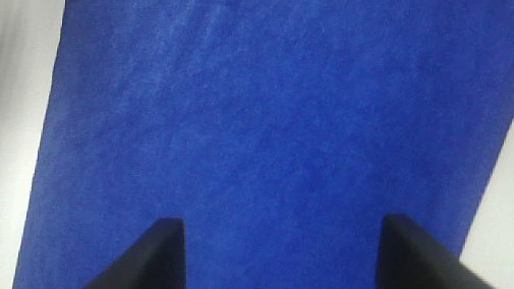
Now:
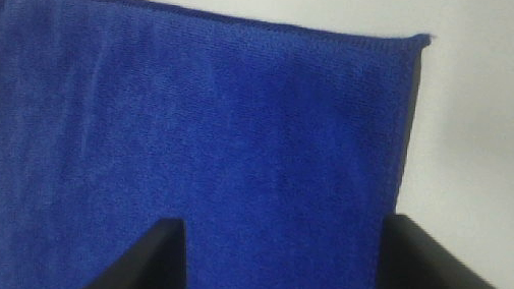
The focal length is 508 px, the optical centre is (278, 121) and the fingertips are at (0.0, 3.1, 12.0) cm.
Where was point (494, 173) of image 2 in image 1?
out of view
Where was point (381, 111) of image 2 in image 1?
out of view
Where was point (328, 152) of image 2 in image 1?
[475, 33]
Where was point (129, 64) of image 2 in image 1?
out of view
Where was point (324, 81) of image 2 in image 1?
out of view
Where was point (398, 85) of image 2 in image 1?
out of view
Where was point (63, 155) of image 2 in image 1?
[181, 44]
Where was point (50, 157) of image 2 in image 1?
[164, 46]
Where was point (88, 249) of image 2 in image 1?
[196, 131]
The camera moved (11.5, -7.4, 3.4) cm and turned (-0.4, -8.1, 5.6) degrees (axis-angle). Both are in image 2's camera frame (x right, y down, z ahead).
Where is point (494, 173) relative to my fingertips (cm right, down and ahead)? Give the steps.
In image 1: out of view, so can't triangulate
Depth by eye ≈ 18.5 cm
Right of the camera = (x - centre x) * depth / focal length = (494 - 278) * 18.5 / 508 = 7.9 cm
Down from the camera = (y - centre y) * depth / focal length = (173 - 121) * 18.5 / 508 = 1.9 cm
Offset = (right, down, depth) - fingertips = (7.9, 1.9, 18.5) - (0.0, 3.1, 12.0) = (7.9, -1.2, 6.5) cm
Would closing now pinch that exact spot? no
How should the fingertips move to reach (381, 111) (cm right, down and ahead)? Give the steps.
In image 1: out of view, so can't triangulate
Depth by eye ≈ 20.4 cm
Right of the camera = (x - centre x) * depth / focal length = (381 - 278) * 20.4 / 508 = 4.1 cm
Down from the camera = (y - centre y) * depth / focal length = (111 - 121) * 20.4 / 508 = -0.4 cm
Offset = (right, down, depth) - fingertips = (4.1, -0.4, 20.4) - (0.0, 3.1, 12.0) = (4.1, -3.5, 8.4) cm
Would closing now pinch that exact spot? no
